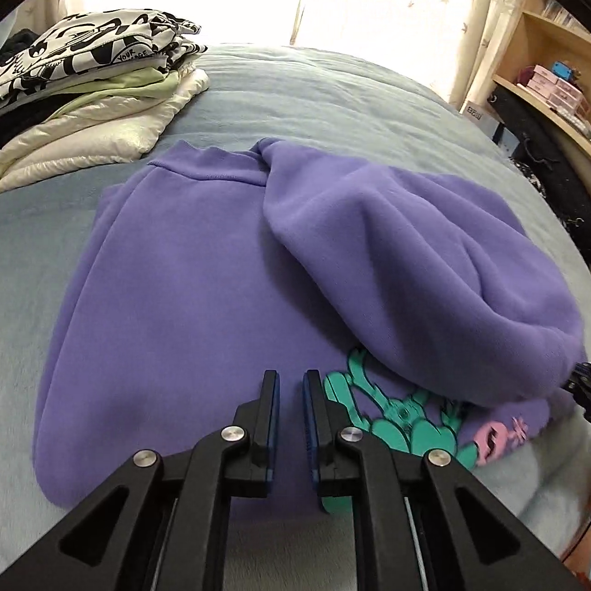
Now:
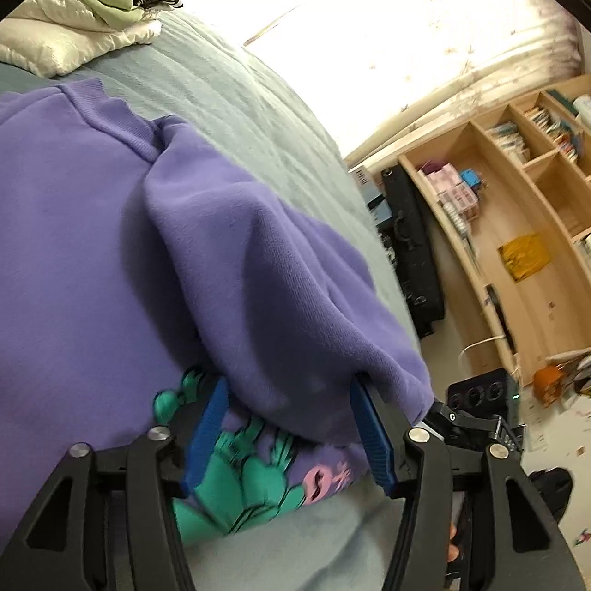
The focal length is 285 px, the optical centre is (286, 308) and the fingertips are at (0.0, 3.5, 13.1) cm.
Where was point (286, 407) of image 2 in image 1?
[434, 374]
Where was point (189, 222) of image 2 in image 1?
[307, 233]
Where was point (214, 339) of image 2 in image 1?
[359, 326]
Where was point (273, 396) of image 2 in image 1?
[423, 367]
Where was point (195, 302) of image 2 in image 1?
[335, 299]
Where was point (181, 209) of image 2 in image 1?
[297, 224]
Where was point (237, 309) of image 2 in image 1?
[373, 296]
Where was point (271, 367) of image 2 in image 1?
[415, 342]
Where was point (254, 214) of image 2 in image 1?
[361, 206]
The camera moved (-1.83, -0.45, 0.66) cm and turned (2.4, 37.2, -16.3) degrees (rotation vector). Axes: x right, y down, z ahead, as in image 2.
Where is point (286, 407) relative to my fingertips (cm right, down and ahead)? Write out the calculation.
Match in image 1: (434, 374)
Lens distortion: too large to triangulate
Estimated depth ≈ 14.1 cm
Right of the camera ≈ 0.0 cm
Down from the camera ≈ 5.1 cm
Offset = (right, down, depth) - fingertips = (0.0, 5.1, 14.1) - (0.0, 3.5, 13.1) = (0.0, 1.6, 1.0) cm
Would the fingertips close on that exact spot? no
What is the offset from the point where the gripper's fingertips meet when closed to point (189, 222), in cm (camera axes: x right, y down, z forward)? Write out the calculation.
Match in image 1: (307, 233)
Lens distortion: too large to triangulate
Estimated depth ≈ 12.1 cm
Right of the camera ≈ -4.4 cm
Down from the camera ≈ -3.9 cm
Offset = (right, down, depth) - fingertips = (-4.4, -3.9, 12.1) - (0.0, 3.5, 13.1) = (-4.4, -7.4, -1.0) cm
Would the fingertips close on that exact spot? no
